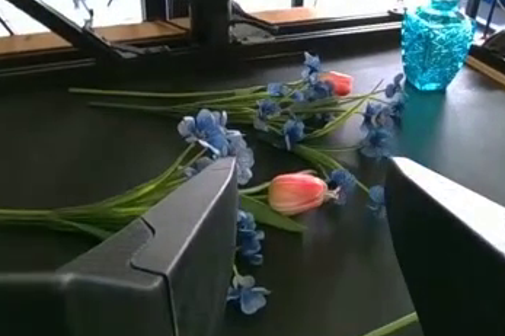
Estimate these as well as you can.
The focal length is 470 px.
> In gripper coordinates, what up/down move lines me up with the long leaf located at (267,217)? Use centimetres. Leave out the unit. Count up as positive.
-17.1
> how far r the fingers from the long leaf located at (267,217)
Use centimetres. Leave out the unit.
28.8
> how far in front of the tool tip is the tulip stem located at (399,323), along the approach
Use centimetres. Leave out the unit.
14.3
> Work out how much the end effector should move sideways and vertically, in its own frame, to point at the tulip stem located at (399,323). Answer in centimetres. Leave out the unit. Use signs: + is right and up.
[7.1, -19.3]
